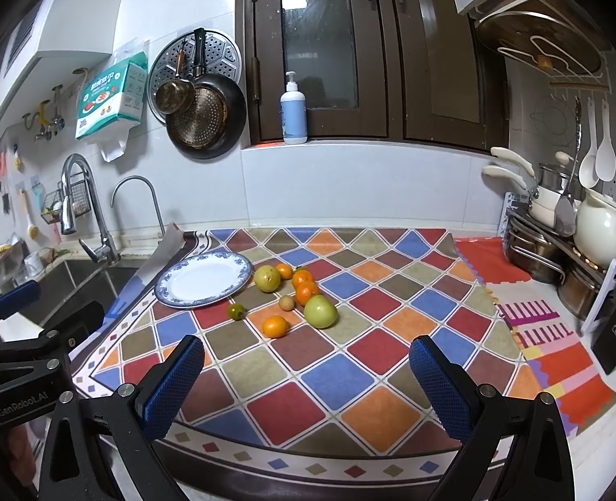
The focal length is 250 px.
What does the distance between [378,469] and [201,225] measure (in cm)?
70.2

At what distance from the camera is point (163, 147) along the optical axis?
581 mm

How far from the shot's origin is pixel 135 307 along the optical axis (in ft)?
1.381

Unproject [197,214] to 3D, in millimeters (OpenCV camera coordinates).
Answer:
(-316, -106, 668)

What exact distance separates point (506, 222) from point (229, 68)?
83.5 centimetres

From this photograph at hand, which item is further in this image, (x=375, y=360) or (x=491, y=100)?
(x=491, y=100)

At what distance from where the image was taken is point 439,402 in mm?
71

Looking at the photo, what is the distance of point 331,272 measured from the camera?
51.3 cm

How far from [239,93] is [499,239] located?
78.8 cm

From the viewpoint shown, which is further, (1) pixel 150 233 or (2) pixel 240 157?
(1) pixel 150 233

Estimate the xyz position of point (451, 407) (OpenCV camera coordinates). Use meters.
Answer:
(0.050, 0.053, 0.063)

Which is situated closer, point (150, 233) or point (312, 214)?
point (312, 214)

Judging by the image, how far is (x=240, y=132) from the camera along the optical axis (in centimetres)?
55.0

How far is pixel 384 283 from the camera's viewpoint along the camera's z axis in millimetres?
470

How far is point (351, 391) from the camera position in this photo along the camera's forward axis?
0.265 m

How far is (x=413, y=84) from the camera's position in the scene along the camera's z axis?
0.513 m

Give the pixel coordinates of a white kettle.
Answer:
(599, 230)

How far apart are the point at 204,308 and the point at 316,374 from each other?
0.802 feet
